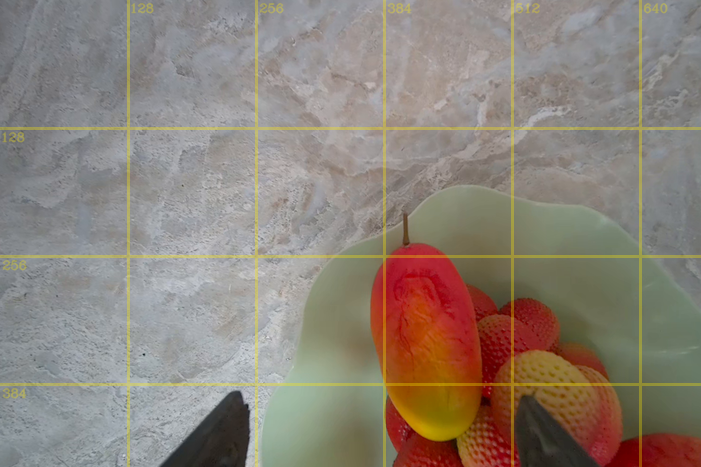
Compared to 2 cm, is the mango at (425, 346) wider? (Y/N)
Y
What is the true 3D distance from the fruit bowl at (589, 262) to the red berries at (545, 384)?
8.1 cm
